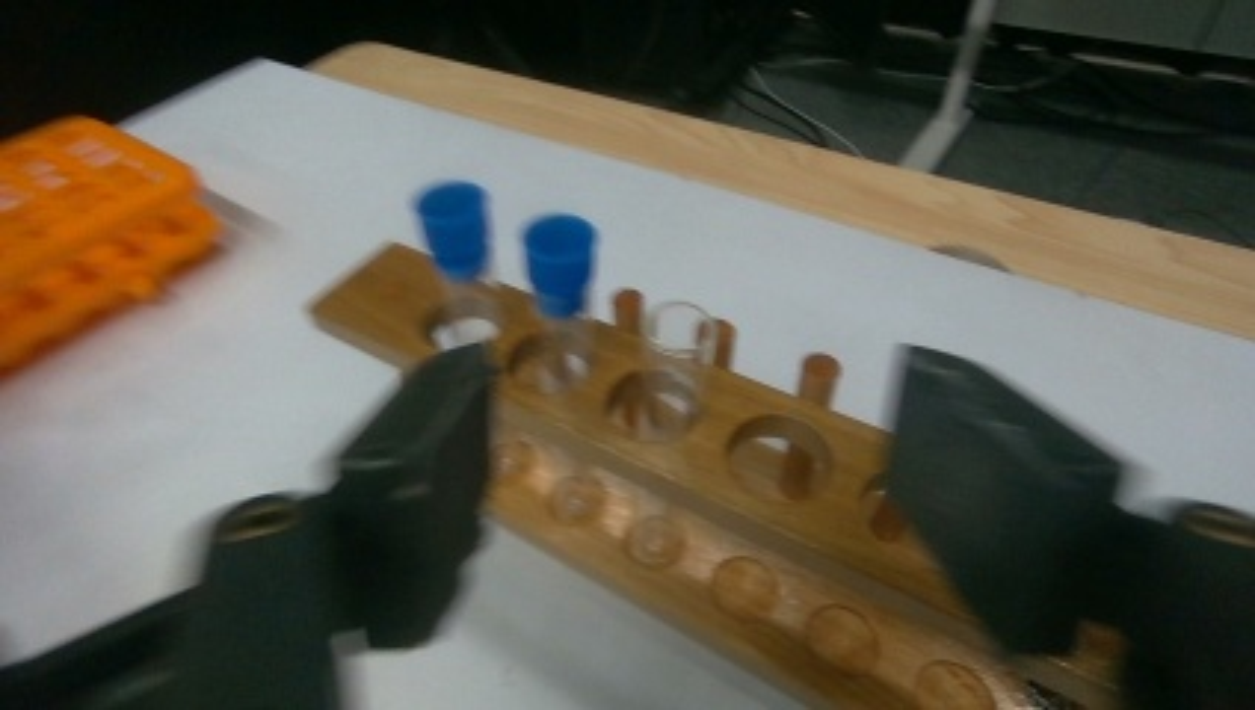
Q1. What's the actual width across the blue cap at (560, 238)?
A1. 0.5 in

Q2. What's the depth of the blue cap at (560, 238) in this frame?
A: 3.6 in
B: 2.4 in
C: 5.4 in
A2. C

